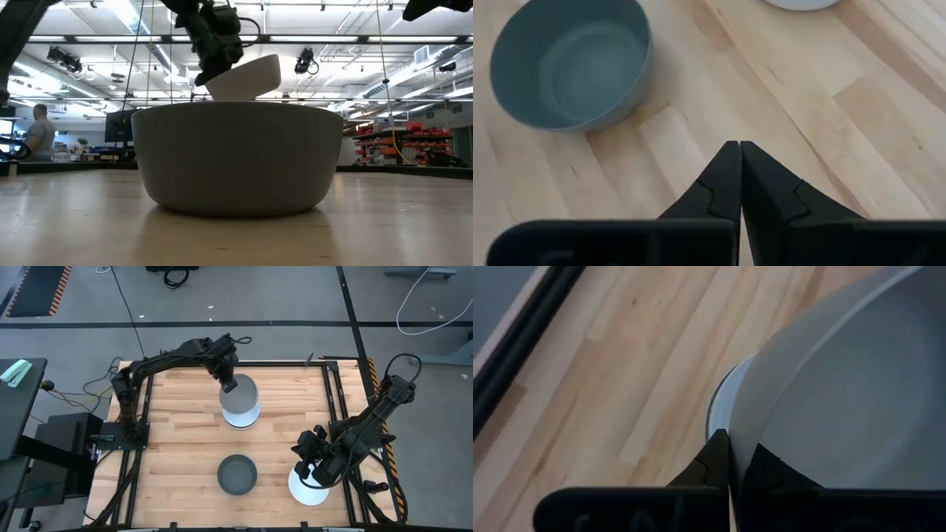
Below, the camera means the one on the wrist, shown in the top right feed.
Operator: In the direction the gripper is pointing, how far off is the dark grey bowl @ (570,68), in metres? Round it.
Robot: Around 0.25 metres
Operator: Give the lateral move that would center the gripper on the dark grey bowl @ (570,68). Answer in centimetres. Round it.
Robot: Left 17 centimetres
